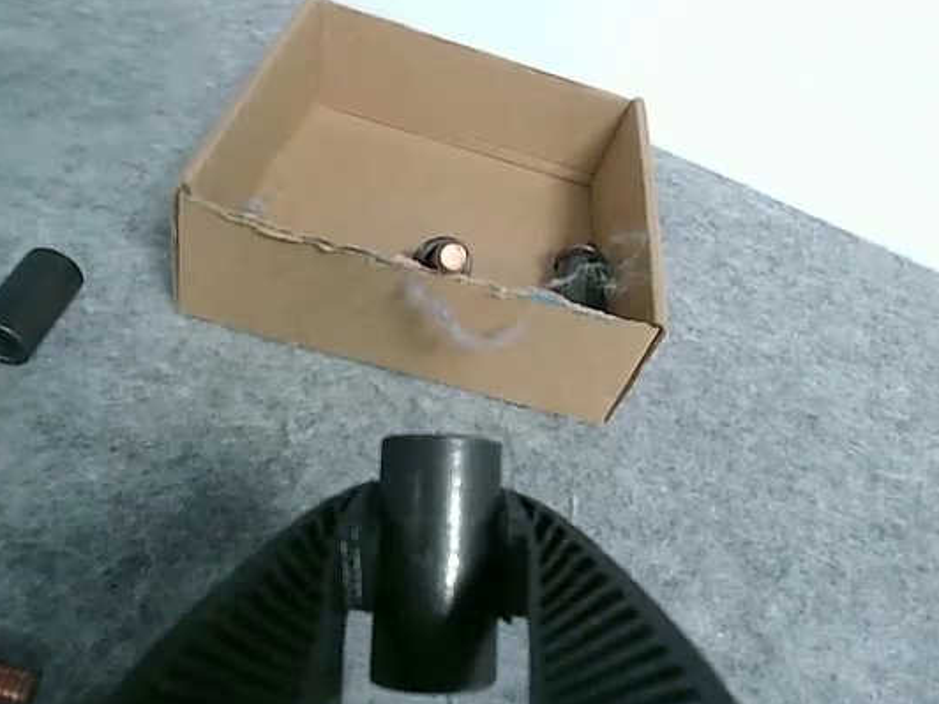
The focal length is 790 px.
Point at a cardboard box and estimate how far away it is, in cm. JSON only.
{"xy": [376, 136], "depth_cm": 36.2}
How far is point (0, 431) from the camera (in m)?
0.214
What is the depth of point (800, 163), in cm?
42.5
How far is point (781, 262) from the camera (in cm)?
39.0
